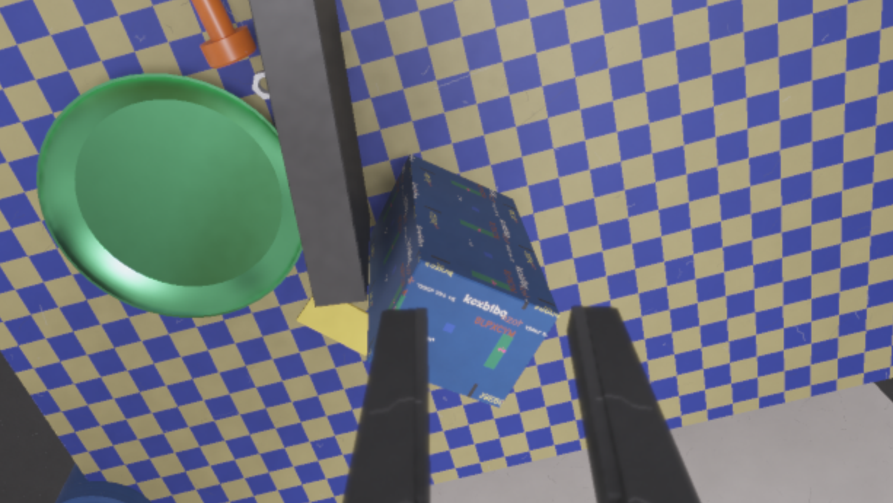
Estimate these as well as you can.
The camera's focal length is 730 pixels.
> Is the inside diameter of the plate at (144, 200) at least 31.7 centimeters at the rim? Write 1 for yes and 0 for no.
0
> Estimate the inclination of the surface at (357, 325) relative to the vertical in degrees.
90
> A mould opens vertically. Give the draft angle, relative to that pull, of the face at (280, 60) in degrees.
90
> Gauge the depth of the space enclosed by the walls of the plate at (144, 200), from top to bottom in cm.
1.2
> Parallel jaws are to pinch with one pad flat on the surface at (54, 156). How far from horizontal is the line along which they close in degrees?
55
